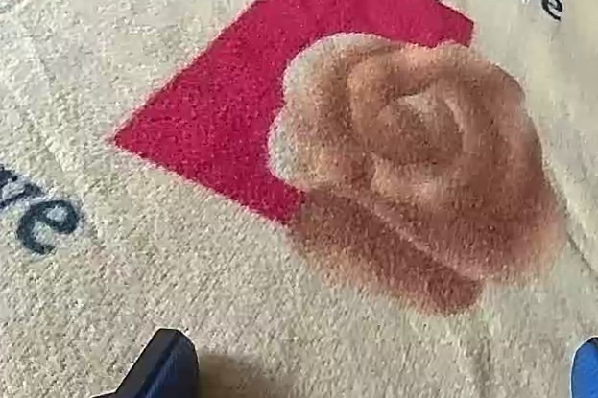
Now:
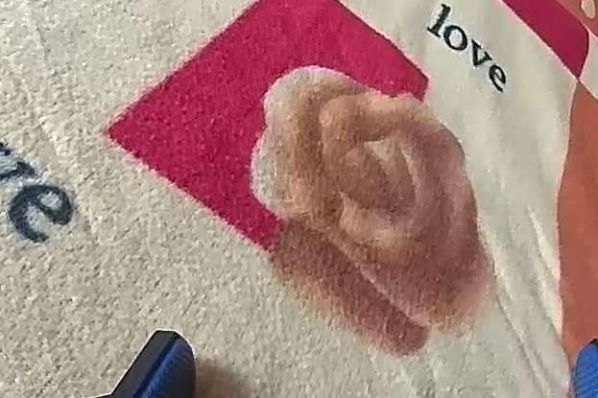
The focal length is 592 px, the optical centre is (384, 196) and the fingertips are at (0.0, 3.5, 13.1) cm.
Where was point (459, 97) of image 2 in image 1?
[510, 34]
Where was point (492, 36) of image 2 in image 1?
out of view
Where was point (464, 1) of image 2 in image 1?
out of view
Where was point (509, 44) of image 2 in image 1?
out of view
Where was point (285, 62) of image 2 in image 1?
[306, 37]
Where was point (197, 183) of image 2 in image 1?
[207, 171]
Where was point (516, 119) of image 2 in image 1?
[580, 46]
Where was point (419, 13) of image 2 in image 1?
out of view
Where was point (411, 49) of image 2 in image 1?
out of view
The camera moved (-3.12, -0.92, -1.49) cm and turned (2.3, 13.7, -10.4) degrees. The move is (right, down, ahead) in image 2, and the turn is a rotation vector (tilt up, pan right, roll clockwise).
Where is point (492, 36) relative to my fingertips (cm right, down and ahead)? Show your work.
Same point in image 1: out of view, so can't triangulate
Depth ≈ 32.9 cm
Right of the camera ≈ 6.3 cm
Down from the camera ≈ -9.2 cm
From the fingertips = (right, down, depth) − fingertips = (6.3, -9.2, 32.9) − (0.0, 3.5, 13.1) = (6.3, -12.7, 19.8) cm
Between the fingers? no
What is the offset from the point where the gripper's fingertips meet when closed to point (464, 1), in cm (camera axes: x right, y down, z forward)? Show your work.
Same point in image 1: out of view, so can't triangulate
Depth ≈ 32.6 cm
Right of the camera ≈ 4.6 cm
Down from the camera ≈ -11.3 cm
From the fingertips = (right, down, depth) − fingertips = (4.6, -11.3, 32.6) − (0.0, 3.5, 13.1) = (4.6, -14.8, 19.5) cm
Between the fingers? no
